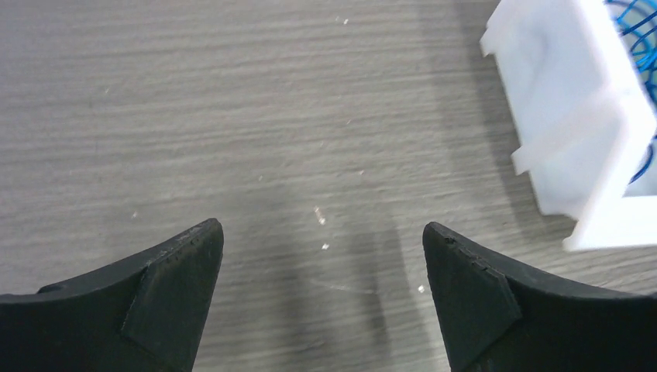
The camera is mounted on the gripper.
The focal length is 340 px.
**Question:** Could you estimate how far the spot at (358, 164) is from the camera? Don't use digits.
**Answer:** Twenty centimetres

**Question:** Find the depth of the spot at (133, 56). Don't use digits.
**Answer:** Twenty-two centimetres

**Question:** distance from camera to the spot at (335, 144)? Don't use digits.
**Answer:** Twenty centimetres

**Question:** Find which of the spot at (316, 22) and the spot at (317, 222) lies farther from the camera.
**Answer:** The spot at (316, 22)

**Question:** The spot at (308, 57) nearer to the lens than the spot at (132, 190)?
**Answer:** No

